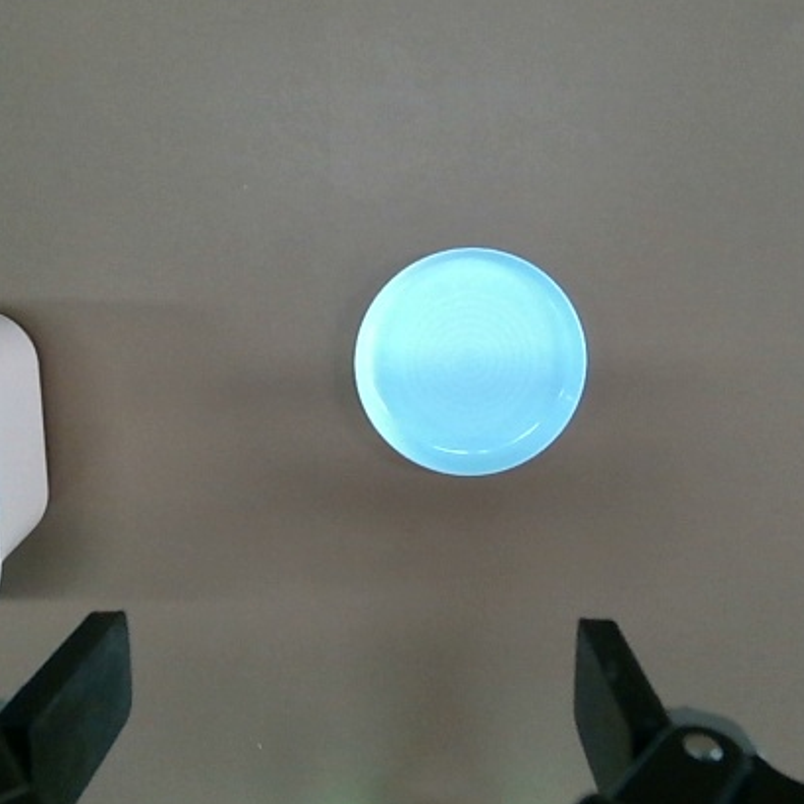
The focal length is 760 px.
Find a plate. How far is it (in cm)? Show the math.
Position in the image: (472, 354)
Edge pixels: (390, 281), (551, 442)
Apparent size = sqrt((551 - 390)^2 + (442 - 281)^2) = 228 px
True size ≈ 18.5 cm
Distance from the camera = focal length * true size / apparent size = 760 * 18.5 / 228 = 61.7 cm
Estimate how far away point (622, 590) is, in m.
0.661
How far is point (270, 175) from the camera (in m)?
0.601
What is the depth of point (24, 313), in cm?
62.1
